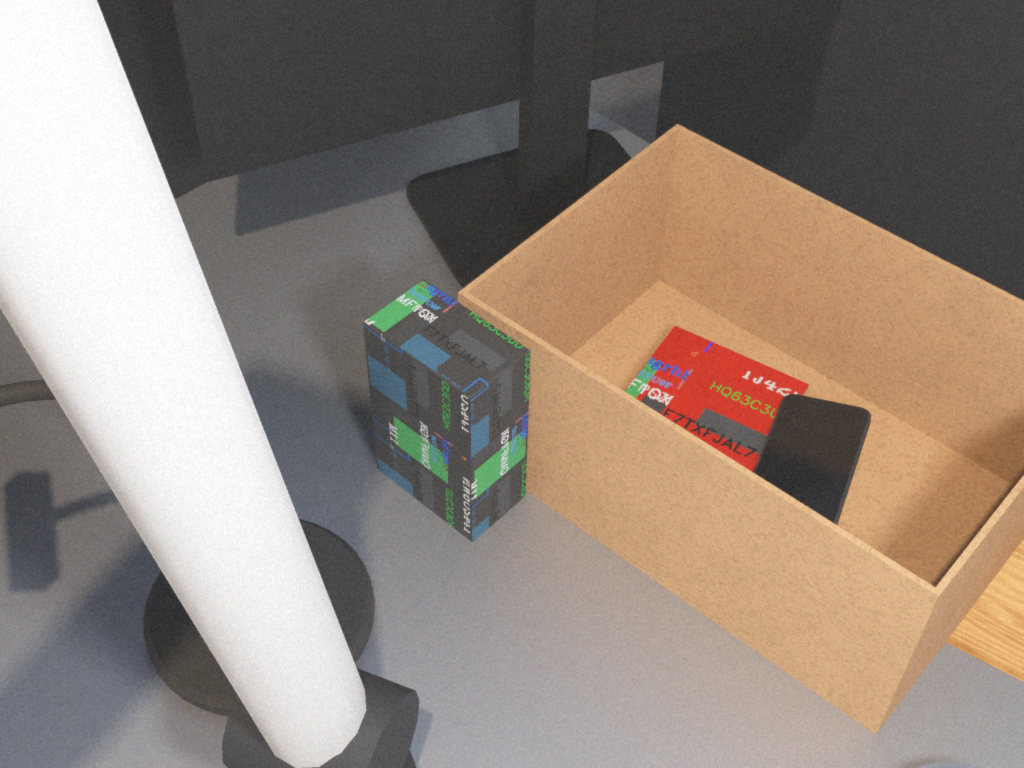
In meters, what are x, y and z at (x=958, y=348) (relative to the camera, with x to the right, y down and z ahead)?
(0.335, -0.027, 1.010)

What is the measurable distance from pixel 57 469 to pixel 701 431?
19.93 inches

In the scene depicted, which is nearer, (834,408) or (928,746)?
(928,746)

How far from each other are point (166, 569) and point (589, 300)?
0.613 m

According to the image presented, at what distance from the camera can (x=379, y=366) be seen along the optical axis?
0.955m

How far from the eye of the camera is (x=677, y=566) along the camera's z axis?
0.959 meters

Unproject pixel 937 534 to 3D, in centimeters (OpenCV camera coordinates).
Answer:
(32.2, 11.4, 101.9)

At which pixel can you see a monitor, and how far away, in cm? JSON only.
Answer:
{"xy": [439, 70], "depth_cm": 109.6}

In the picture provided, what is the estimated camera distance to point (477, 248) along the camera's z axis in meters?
1.216

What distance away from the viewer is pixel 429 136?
1339 mm

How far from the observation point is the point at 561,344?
1.113 metres

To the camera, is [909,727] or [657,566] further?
[657,566]

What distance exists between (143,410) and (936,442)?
78.7 cm

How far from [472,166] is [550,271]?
0.297 m

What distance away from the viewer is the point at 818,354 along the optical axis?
3.663 feet

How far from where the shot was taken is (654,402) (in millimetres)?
1083

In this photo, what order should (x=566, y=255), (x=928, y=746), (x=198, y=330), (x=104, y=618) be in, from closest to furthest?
(x=198, y=330), (x=928, y=746), (x=104, y=618), (x=566, y=255)

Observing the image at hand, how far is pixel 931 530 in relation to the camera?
1.022m
